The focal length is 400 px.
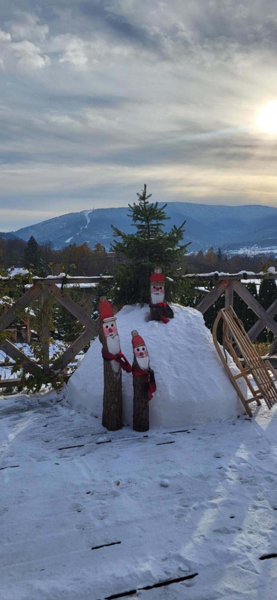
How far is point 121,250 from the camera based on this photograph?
5238mm

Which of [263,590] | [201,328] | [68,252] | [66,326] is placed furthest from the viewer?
[68,252]

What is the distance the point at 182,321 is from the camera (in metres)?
5.03

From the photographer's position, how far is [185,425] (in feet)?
14.2

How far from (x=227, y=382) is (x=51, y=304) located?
2.65 meters

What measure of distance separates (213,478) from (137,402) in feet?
3.74

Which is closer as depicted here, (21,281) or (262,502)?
(262,502)

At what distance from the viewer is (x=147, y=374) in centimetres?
411

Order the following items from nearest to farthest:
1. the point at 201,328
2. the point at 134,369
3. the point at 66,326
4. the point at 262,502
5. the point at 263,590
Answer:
the point at 263,590 < the point at 262,502 < the point at 134,369 < the point at 201,328 < the point at 66,326

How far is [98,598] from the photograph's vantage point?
7.18 feet

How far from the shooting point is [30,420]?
4.55 metres

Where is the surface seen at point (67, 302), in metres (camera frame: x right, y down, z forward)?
(-1.02, 0.04, 5.77)

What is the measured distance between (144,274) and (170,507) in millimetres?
2948

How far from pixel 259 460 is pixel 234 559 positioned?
50.3 inches

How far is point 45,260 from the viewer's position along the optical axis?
62938 mm

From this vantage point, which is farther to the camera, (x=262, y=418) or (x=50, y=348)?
(x=50, y=348)

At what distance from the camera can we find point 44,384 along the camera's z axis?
568cm

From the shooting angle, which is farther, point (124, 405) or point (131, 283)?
point (131, 283)

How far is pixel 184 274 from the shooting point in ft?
20.3

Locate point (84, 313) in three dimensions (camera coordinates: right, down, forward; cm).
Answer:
(-80, 20, 588)

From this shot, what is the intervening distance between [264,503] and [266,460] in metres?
0.66

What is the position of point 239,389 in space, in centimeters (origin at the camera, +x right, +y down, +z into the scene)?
(119, 105, 468)

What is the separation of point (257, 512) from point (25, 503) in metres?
1.72
